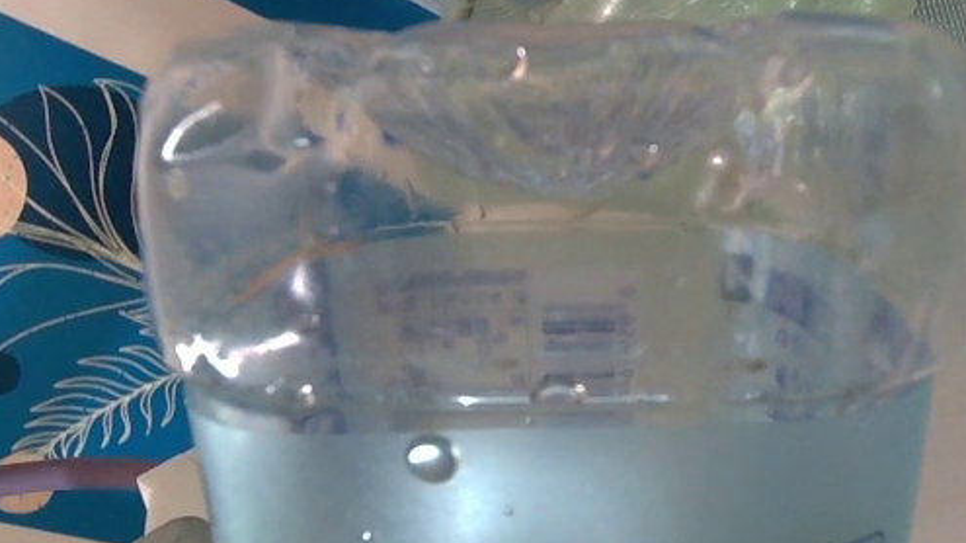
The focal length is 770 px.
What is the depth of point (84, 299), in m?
0.672
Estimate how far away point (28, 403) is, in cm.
64.6
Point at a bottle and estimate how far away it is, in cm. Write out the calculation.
Pixel: (559, 325)
Endpoints: (192, 416), (925, 416)
Size in the image = 925 − 192 = 733 px
Real size ≈ 5.6 cm
Distance from the camera = focal length × real size / size in the image = 770 × 5.6 / 733 = 5.9 cm
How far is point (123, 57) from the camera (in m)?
0.701
